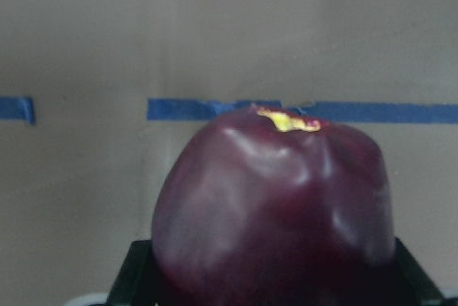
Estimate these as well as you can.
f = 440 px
| vertical error from the tool axis to the dark purple-maroon apple, wrist view | Up: 2.2 cm |
| lateral gap from the fingertips to the dark purple-maroon apple | Right: 0.1 cm |
| depth reading for the dark purple-maroon apple | 13.0 cm |
